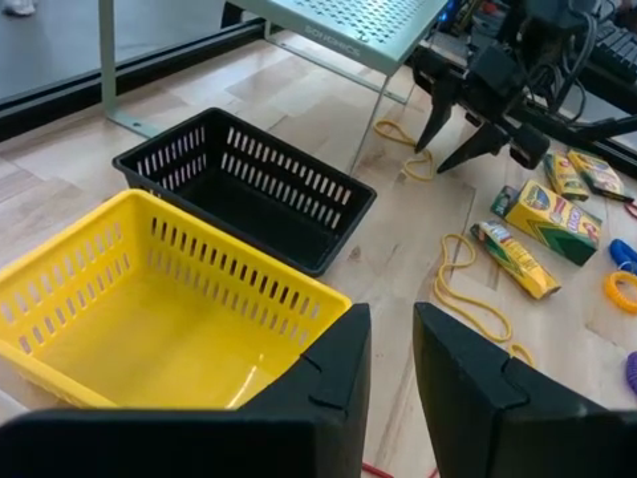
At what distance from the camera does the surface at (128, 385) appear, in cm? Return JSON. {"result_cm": 24}
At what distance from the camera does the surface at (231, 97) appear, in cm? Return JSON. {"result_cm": 49}
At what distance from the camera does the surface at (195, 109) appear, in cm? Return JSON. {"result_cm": 45}
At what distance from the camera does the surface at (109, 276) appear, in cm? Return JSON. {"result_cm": 27}
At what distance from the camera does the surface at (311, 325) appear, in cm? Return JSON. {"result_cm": 26}
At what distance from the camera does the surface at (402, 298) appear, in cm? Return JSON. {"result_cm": 34}
